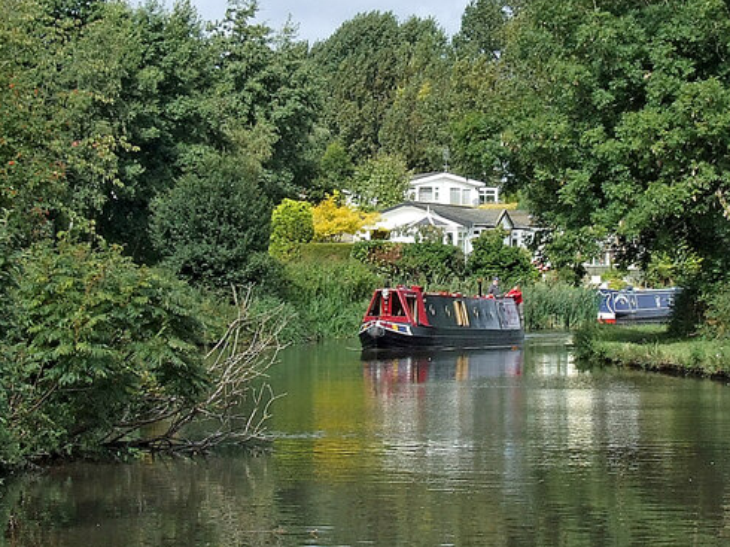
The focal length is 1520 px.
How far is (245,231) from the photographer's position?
5376 centimetres

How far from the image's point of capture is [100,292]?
16.6 meters

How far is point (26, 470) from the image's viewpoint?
17.5m

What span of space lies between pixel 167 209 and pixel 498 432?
100 ft

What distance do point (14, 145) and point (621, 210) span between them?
1868cm

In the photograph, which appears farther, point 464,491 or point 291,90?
point 291,90

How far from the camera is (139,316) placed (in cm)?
1714

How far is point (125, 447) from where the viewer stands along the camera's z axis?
60.2 feet

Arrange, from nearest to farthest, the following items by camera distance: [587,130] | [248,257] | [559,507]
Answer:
[559,507]
[587,130]
[248,257]

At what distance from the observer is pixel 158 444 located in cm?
1906

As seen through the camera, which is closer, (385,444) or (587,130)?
(385,444)

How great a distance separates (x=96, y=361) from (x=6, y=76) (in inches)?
488

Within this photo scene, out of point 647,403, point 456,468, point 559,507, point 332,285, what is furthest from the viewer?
point 332,285

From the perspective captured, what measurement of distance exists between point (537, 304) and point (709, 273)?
101 ft

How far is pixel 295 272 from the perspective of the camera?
63688 mm

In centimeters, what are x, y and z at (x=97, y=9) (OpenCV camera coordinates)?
(-911, -900, 5237)

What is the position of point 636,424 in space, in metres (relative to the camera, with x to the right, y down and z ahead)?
(4.47, 2.47, 24.69)

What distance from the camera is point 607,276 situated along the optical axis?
241 feet

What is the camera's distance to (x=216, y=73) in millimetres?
66500

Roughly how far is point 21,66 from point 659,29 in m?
17.5

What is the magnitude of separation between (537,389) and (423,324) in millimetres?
19745

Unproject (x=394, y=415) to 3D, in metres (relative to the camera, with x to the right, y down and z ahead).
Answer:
(0.52, 2.55, 27.23)

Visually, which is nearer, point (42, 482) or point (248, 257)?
point (42, 482)
